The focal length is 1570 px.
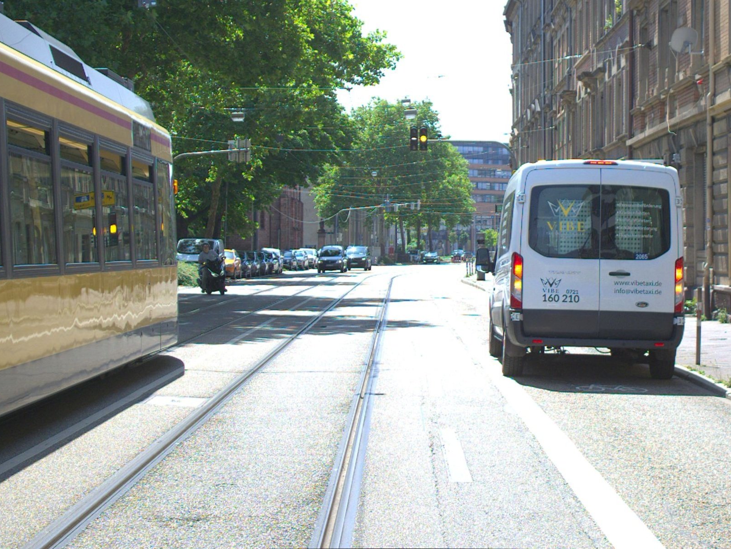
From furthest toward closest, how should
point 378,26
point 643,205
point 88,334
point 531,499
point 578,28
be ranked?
point 578,28, point 378,26, point 643,205, point 88,334, point 531,499

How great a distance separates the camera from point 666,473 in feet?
35.6

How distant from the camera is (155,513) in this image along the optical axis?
9.12 metres

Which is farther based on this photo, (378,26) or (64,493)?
(378,26)

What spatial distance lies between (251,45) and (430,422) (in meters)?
30.8

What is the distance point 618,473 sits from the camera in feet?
35.5

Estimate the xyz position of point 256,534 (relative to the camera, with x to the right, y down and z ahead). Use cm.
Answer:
(-59, 139, 847)

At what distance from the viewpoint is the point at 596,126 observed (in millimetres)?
53700

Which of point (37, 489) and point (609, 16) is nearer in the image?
point (37, 489)

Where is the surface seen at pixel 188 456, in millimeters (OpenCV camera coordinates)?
(-1311, 1336, 11599)

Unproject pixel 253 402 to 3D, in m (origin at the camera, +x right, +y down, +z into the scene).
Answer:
(-1.11, 1.26, 15.53)

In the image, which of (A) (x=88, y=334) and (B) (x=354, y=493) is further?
(A) (x=88, y=334)

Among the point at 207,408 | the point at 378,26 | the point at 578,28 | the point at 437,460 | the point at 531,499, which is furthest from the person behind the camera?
the point at 578,28

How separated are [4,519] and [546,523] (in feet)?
9.96

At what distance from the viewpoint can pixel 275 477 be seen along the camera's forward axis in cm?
1053

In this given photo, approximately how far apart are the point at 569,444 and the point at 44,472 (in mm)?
4127

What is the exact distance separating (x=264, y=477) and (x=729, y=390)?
8.04 m

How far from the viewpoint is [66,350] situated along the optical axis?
42.0 feet

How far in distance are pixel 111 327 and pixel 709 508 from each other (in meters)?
7.07

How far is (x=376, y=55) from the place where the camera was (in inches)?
1948

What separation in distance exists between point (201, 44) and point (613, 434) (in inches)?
1241

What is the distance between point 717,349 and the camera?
75.3ft

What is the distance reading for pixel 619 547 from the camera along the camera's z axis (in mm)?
8118
